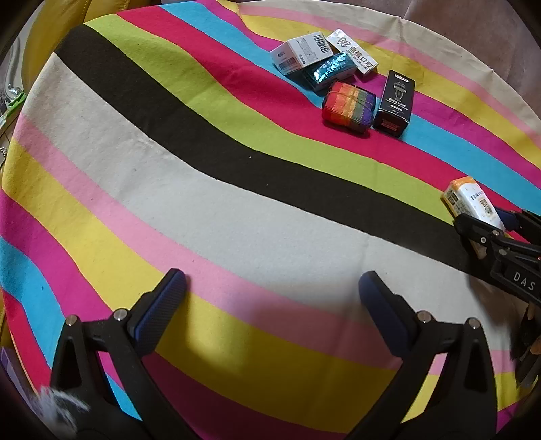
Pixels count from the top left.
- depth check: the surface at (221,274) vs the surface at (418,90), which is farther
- the surface at (418,90)
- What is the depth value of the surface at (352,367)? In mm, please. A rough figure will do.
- 93 mm
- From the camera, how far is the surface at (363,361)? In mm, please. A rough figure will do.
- 94 mm
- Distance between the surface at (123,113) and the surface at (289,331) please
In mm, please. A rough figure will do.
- 228 mm
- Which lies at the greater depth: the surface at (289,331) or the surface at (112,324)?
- the surface at (289,331)
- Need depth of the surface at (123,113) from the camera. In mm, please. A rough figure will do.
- 144 mm
